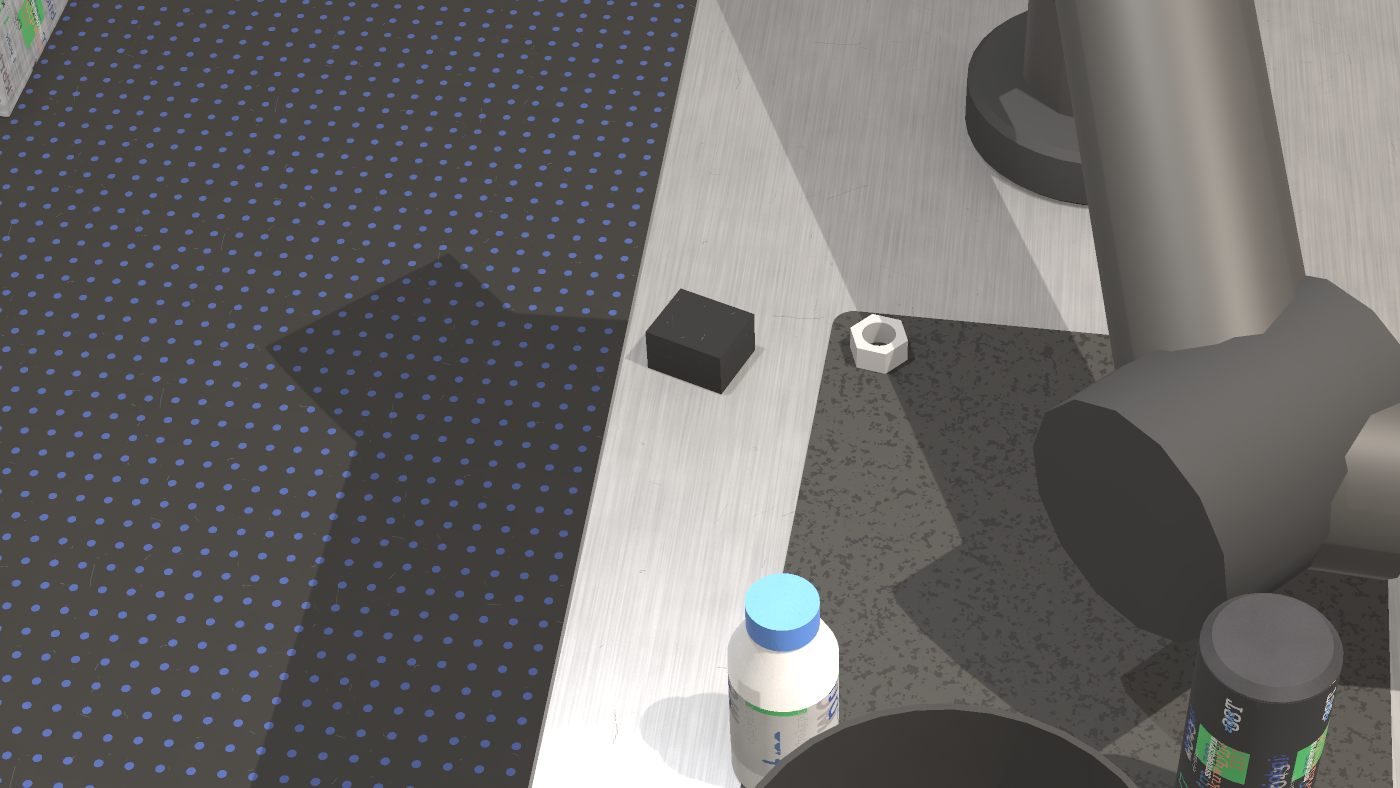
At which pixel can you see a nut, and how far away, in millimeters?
[878,333], 1253 millimeters

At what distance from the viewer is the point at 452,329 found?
7.846 ft

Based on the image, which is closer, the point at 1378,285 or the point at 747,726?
the point at 747,726

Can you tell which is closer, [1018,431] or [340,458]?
[1018,431]

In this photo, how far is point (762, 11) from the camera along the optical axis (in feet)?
4.779

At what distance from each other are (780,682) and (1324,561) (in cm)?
22.4

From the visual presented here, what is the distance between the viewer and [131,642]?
213.1 cm

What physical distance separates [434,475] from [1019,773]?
132.0 cm

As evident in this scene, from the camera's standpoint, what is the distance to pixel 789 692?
3.316 ft

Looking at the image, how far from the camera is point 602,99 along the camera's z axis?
8.636 feet

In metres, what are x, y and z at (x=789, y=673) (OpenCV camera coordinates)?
(0.036, 0.112, 1.008)

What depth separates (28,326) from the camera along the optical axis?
7.921 ft

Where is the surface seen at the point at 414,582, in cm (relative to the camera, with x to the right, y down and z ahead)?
(-24.6, 16.2, 216.8)

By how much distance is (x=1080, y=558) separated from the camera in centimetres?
104.7

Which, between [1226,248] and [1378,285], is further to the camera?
[1378,285]

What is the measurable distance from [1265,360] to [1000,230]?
1.109ft

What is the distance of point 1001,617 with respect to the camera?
1.129 metres

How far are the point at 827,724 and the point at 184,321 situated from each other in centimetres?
149.3
